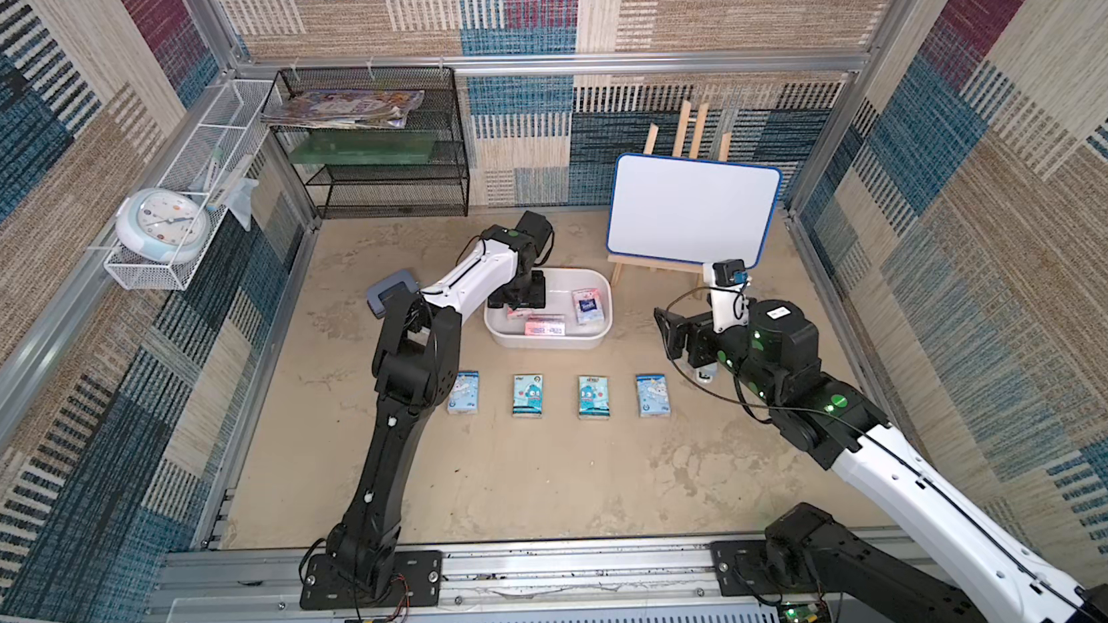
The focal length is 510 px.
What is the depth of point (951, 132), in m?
0.799
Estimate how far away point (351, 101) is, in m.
0.924
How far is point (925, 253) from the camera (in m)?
0.866
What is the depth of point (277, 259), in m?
1.124
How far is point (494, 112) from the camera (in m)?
1.066
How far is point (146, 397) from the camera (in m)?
0.741
